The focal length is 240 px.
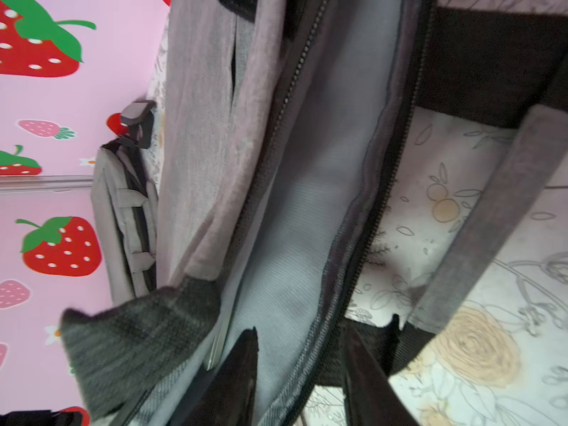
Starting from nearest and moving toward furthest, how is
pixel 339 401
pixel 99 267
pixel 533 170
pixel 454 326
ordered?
pixel 533 170 → pixel 454 326 → pixel 339 401 → pixel 99 267

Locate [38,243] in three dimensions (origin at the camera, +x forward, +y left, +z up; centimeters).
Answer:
(72.6, 70.2, -8.2)

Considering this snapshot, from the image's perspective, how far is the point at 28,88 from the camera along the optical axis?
0.486 m

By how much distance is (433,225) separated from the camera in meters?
0.126

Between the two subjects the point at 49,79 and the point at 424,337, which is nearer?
the point at 424,337

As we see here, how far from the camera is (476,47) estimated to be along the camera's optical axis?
101 millimetres

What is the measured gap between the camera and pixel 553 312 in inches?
3.71

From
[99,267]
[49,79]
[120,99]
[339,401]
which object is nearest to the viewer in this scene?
[339,401]

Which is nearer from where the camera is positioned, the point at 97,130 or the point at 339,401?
the point at 339,401

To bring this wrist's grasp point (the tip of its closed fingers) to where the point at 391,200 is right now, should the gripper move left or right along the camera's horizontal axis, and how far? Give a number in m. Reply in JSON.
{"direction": "right", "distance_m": 0.060}

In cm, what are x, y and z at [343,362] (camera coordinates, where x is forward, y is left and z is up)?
(8.5, -2.2, -5.0)

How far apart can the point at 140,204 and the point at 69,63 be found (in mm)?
267

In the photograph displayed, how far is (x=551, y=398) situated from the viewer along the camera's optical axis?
0.098 meters

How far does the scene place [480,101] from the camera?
4.06 inches

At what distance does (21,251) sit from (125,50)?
2.044 feet

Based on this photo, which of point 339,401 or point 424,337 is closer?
point 424,337

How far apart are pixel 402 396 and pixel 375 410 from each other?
0.402ft

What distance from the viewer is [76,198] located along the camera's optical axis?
806 millimetres

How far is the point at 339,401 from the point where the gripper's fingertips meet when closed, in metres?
0.142

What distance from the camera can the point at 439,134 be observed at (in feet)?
0.389

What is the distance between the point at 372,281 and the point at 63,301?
909mm

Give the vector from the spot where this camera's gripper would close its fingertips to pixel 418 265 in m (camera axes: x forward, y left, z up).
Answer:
(0.039, -0.072, 0.021)

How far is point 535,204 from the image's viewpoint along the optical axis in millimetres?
95

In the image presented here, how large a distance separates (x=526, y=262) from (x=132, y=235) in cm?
61.7

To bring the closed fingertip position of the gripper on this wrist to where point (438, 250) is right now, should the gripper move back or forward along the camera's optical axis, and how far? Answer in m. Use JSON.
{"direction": "forward", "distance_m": 0.030}

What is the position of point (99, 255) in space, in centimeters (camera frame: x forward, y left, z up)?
(79.9, 58.8, -12.5)

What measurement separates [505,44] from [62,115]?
2.550ft
